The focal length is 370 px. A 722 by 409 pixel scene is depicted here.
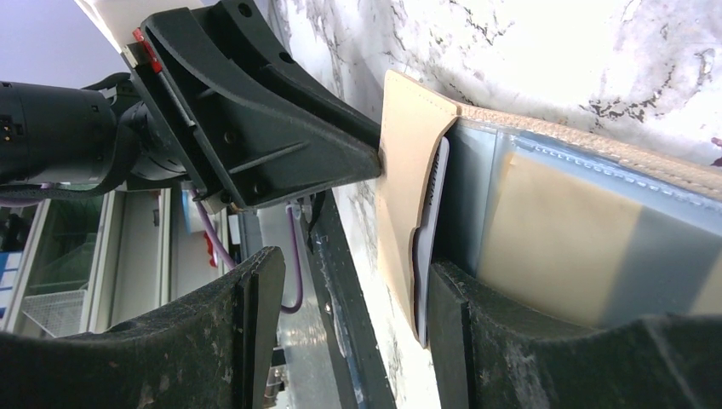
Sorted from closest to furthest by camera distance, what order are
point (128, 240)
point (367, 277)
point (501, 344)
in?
point (501, 344)
point (367, 277)
point (128, 240)

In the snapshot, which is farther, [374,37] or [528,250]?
[374,37]

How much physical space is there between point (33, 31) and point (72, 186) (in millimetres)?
456

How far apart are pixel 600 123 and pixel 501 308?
0.052m

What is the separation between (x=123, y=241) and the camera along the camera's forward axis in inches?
91.38

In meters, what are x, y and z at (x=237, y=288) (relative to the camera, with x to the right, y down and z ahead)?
(-0.033, 0.022, 0.098)

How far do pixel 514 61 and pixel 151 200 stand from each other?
9.225 feet

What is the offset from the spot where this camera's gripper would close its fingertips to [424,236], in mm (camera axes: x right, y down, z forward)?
(26, -9, -23)

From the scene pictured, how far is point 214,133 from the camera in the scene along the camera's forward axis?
180 mm

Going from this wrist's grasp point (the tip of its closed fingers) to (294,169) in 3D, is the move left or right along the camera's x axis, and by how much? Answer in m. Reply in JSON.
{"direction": "left", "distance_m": 0.029}

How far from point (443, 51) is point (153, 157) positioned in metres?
0.189

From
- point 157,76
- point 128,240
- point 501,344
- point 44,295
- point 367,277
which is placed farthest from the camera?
point 128,240

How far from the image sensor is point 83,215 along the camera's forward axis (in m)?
2.221

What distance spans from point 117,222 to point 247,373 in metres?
2.672

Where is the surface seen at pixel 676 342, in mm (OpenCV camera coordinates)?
(27, 12, 32)

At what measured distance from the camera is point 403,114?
136 mm

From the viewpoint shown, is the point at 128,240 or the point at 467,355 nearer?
the point at 467,355

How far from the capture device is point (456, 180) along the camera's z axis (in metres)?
0.114

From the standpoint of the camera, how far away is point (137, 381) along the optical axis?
54 mm

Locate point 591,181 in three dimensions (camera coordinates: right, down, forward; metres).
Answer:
(0.048, -0.005, 0.077)

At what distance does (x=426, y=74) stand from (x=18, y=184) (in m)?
0.220

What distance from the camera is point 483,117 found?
10.0 centimetres

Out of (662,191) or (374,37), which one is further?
(374,37)

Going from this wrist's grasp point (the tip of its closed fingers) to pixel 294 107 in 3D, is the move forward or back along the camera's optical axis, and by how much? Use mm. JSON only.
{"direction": "forward", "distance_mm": 19}

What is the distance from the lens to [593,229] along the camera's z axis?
78mm

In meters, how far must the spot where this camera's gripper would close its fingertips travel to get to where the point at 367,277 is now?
0.111

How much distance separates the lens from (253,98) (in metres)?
0.165
